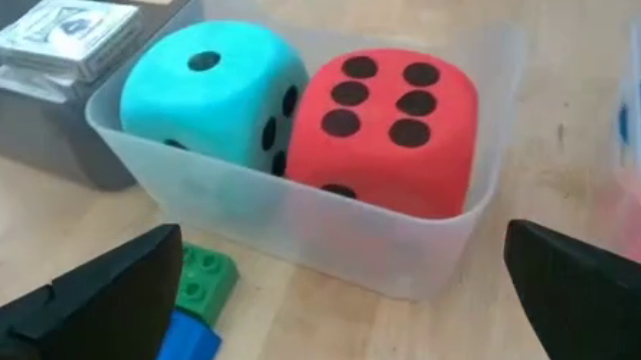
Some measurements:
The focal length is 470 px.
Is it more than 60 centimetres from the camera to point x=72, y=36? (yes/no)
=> No
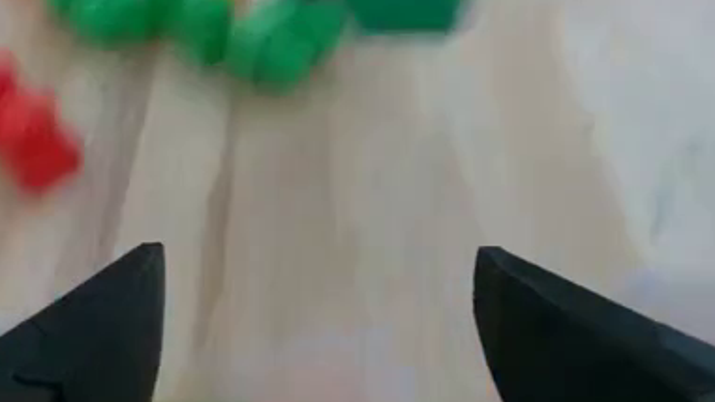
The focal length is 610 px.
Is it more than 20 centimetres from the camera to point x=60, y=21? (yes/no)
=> Yes
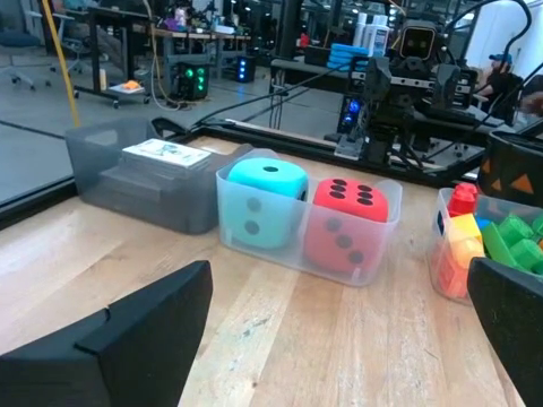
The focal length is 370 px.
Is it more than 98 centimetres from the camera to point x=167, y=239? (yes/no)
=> No
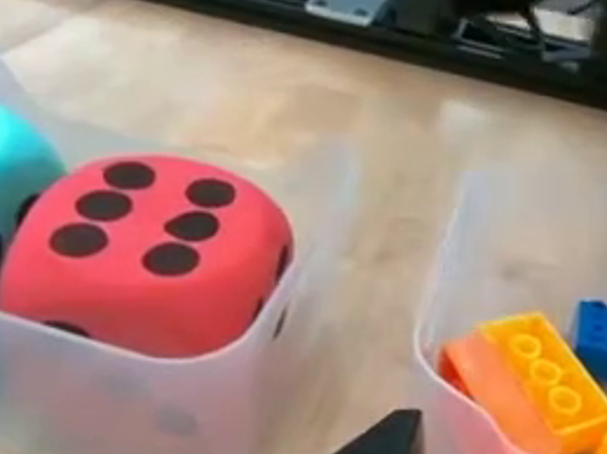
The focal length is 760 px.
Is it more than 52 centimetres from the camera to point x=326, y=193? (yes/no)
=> No
